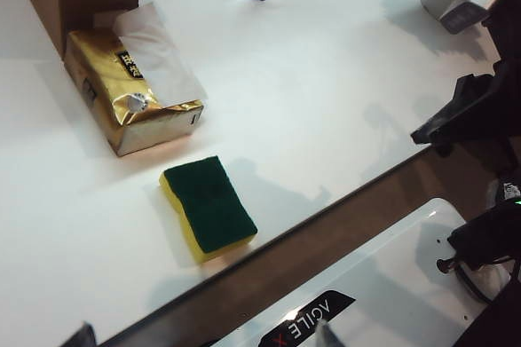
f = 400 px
Work out how far the gripper fingertips are from the sponge seen at (209, 207). 0.336 m.
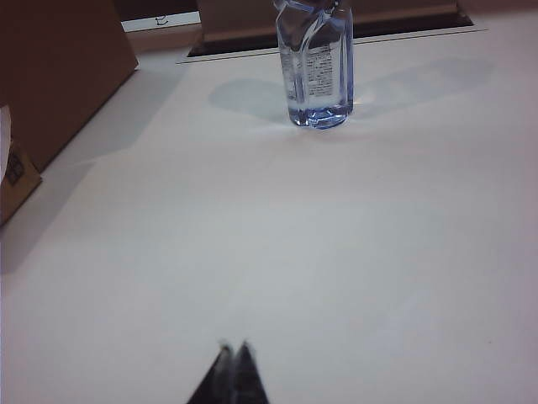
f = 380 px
Work out how far the gripper fingertips are from the brown cardboard box seen at (59, 68). 0.403 m.
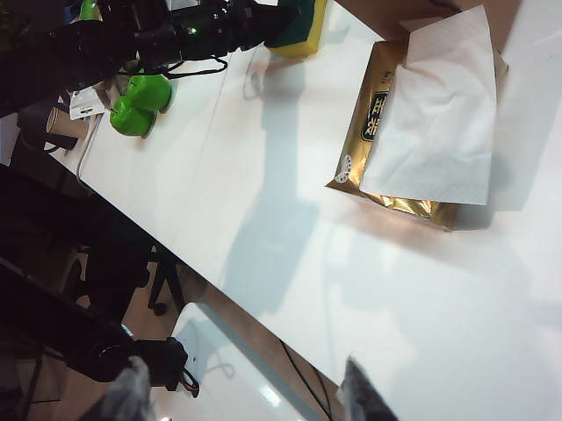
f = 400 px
Work out how far the gripper fingertips are from the tissue pack seen at (421, 131). 0.239 m.
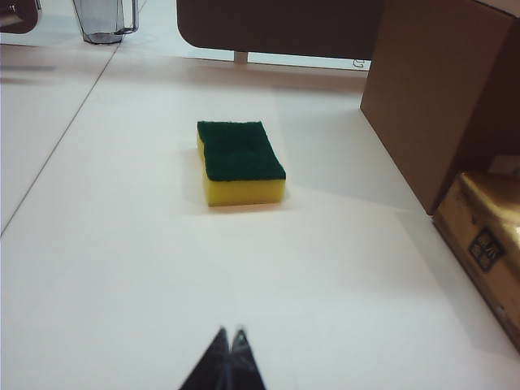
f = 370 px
Work out how far the gripper fingertips are from the brown cardboard box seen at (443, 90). 0.312 m.
